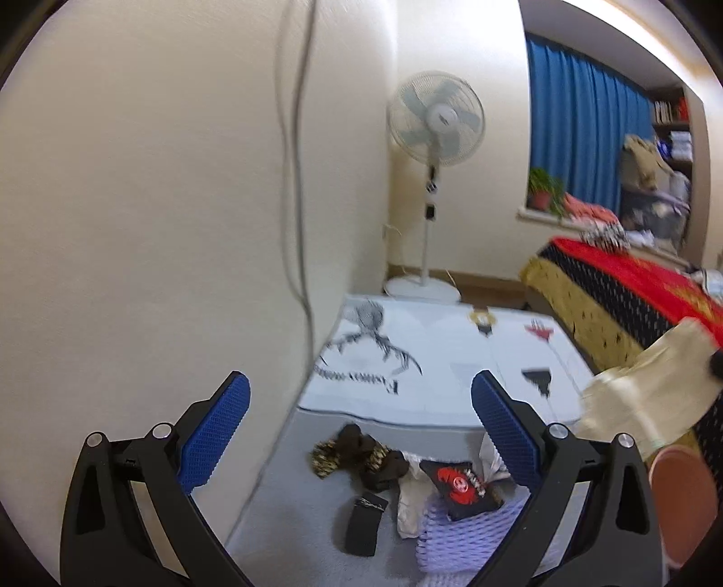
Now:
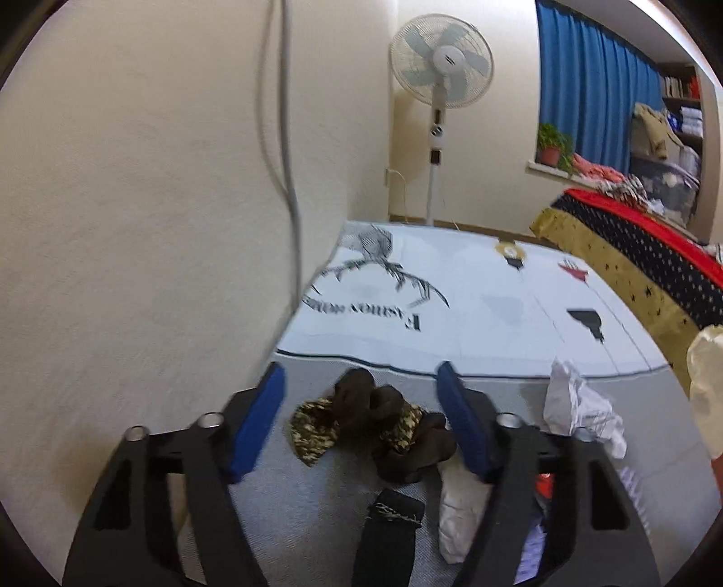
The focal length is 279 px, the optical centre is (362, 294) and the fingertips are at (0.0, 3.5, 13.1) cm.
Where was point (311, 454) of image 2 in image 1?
[323, 472]
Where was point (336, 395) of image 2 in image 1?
[338, 439]
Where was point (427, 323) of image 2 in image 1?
[403, 388]
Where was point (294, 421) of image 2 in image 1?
[314, 454]
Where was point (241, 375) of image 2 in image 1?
[274, 428]
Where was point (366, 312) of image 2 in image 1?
[359, 379]
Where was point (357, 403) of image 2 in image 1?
[350, 443]
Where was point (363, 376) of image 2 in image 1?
[354, 427]
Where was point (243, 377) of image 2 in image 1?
[275, 429]
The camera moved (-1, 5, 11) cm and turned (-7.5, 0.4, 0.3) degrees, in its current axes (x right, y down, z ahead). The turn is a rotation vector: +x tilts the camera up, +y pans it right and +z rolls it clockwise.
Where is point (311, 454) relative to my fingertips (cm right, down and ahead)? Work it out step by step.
Same point in image 1: (323, 472)
Lens distortion: too large to triangulate
Depth by eye ≈ 14.0 cm
Right of the camera ≈ -3.0 cm
Down from the camera ≈ 9.2 cm
Offset = (right, down, depth) - fingertips = (-3.0, 9.2, 14.0) - (0.0, 3.5, 13.1) = (-3.0, 5.7, 0.9) cm
Between the fingers? no
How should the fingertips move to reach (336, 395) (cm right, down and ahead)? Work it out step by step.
Same point in image 1: (338, 439)
Lens distortion: too large to triangulate
Depth by eye ≈ 14.7 cm
Right of the camera ≈ -1.4 cm
Down from the camera ≈ 5.6 cm
Offset = (right, down, depth) - fingertips = (-1.4, 5.6, 14.7) - (0.0, 3.5, 13.1) = (-1.4, 2.1, 1.6) cm
Between the fingers? no
